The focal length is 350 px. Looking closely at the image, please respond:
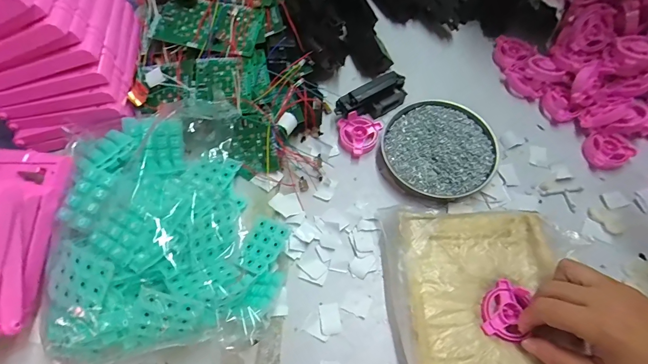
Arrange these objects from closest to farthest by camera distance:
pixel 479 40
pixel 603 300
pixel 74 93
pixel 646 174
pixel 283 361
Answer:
pixel 603 300, pixel 283 361, pixel 74 93, pixel 646 174, pixel 479 40

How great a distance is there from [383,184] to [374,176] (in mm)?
15

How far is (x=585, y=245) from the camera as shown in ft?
1.25

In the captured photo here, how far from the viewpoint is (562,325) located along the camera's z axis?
28.7 centimetres

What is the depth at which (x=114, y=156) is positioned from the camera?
0.37 meters

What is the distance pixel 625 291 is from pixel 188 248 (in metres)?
0.38

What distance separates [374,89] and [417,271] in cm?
23.2

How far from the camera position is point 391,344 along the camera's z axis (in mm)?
354

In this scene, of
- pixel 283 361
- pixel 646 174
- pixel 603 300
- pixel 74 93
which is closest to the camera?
pixel 603 300

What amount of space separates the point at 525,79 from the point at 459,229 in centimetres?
25.2

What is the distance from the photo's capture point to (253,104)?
42.6 centimetres

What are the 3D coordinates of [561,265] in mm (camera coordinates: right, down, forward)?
(218, 77, 325)

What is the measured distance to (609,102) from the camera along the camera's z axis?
1.472 feet

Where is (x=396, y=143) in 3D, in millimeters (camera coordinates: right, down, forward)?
(92, -50, 451)

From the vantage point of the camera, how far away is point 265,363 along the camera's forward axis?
1.148 ft

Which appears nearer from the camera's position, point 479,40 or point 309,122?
point 309,122

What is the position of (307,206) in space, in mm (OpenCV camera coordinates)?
(-20, 30, 423)

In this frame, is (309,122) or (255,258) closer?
(255,258)

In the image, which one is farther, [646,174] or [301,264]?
[646,174]

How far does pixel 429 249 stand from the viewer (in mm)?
371

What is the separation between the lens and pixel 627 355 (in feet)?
0.85

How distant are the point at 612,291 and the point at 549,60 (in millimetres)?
328

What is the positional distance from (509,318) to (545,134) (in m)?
0.26
